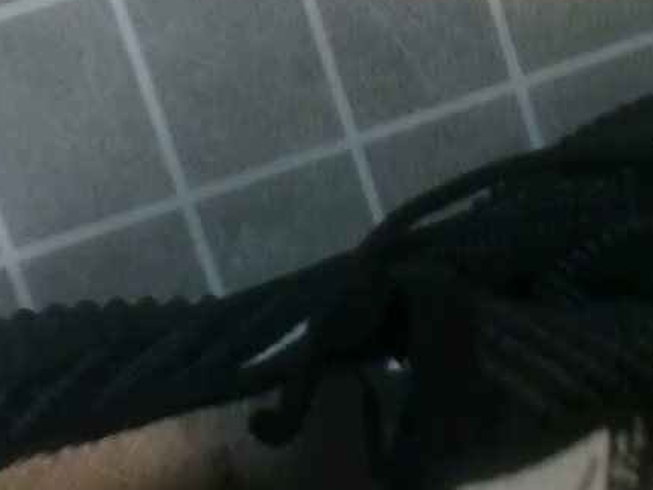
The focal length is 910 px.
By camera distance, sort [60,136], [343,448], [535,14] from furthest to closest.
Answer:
[535,14], [60,136], [343,448]

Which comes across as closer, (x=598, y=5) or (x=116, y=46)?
(x=116, y=46)

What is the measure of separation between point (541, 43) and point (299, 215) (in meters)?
0.066

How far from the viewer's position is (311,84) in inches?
7.75

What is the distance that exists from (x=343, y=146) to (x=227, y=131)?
25 mm

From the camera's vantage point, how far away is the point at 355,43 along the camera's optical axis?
0.199 meters

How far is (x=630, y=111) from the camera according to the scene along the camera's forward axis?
0.210m

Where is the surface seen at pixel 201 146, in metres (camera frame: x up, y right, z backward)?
(0.021, -0.026, -0.192)

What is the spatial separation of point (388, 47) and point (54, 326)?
92 mm

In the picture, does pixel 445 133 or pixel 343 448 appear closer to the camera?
pixel 343 448

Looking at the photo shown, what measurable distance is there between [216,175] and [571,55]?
83mm

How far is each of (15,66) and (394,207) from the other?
0.085 metres

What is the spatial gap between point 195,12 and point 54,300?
6.7cm

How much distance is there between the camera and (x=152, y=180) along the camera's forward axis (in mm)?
190

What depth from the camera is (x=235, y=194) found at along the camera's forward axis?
19.4 cm

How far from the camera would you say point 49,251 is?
187 millimetres

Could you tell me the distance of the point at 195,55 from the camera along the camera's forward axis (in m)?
0.191

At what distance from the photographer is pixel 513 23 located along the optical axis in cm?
20.6

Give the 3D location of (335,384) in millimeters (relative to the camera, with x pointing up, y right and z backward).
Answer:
(-17, 1, -115)

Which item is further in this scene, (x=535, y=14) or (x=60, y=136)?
(x=535, y=14)

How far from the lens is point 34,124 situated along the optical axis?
0.607ft

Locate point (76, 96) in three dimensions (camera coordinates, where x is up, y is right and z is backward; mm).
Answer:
(31, -51, -187)

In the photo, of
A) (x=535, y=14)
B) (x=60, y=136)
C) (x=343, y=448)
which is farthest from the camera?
(x=535, y=14)
